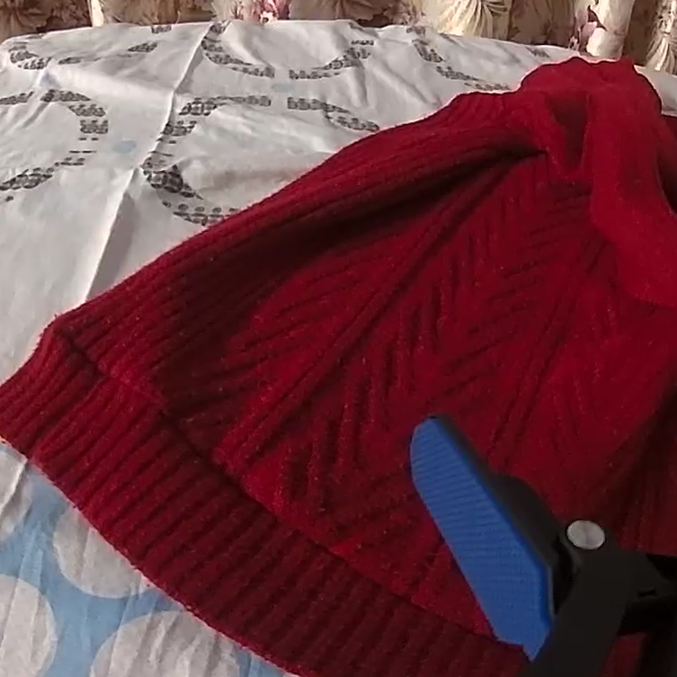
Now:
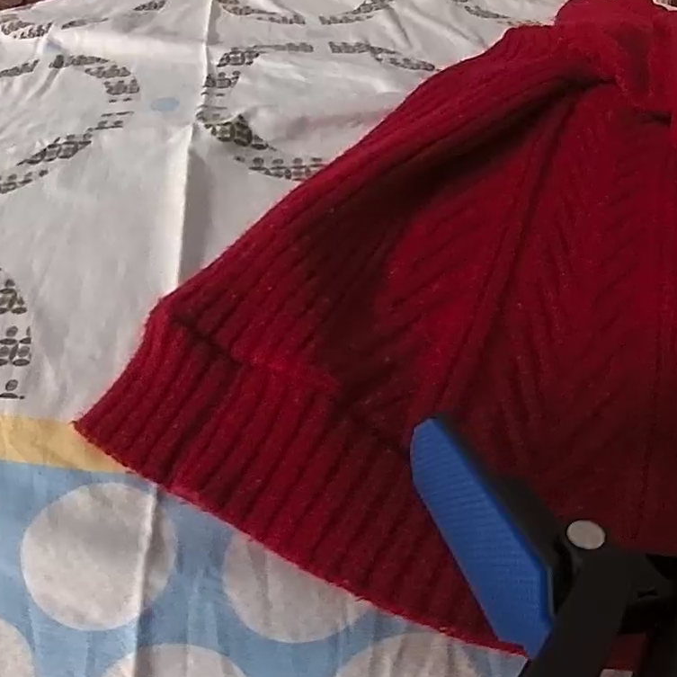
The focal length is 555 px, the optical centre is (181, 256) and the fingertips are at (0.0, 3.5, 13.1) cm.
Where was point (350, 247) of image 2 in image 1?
[222, 292]
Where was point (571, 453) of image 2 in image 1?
[369, 497]
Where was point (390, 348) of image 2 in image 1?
[228, 380]
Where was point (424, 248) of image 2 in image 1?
[296, 298]
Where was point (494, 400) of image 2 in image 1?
[306, 438]
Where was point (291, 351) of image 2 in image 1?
[139, 370]
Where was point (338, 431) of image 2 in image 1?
[158, 438]
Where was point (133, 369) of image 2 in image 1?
[25, 367]
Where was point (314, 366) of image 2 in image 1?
[152, 384]
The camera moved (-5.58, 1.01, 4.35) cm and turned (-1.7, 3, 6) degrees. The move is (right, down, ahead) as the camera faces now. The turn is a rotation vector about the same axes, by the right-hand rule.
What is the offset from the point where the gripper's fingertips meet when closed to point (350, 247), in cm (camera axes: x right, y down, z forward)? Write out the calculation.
In image 1: (222, 292)
Lens distortion: small
Corrected for the turn = (222, 292) rotated by (1.7, -3, -6) degrees = (196, 272)
Disparity in x = 196 − 350 = -154 px
Pixels from centre = 196 − 181 = 15 px
Depth = (focal length × move right − pixels from centre × move ahead) ÷ disparity = (555 × (-5.58) − 15 × 4.35) ÷ (-154) = (-3096.9 − 65.25) ÷ (-154) = -3162.15 ÷ (-154) = 20.5 cm
Right of the camera ≈ 6.5 cm
Down from the camera ≈ -0.3 cm
Offset = (right, down, depth) − fingertips = (6.5, -0.3, 20.5) − (0.0, 3.5, 13.1) = (6.5, -3.8, 7.4) cm
Between the fingers? no
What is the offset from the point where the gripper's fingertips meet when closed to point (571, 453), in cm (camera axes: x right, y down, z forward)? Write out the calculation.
In image 1: (369, 497)
Lens distortion: too large to triangulate
Depth by eye ≈ 13.0 cm
Right of the camera ≈ 11.9 cm
Down from the camera ≈ 6.0 cm
Offset = (right, down, depth) − fingertips = (11.9, 6.0, 13.0) − (0.0, 3.5, 13.1) = (11.9, 2.5, -0.1) cm
Between the fingers? no
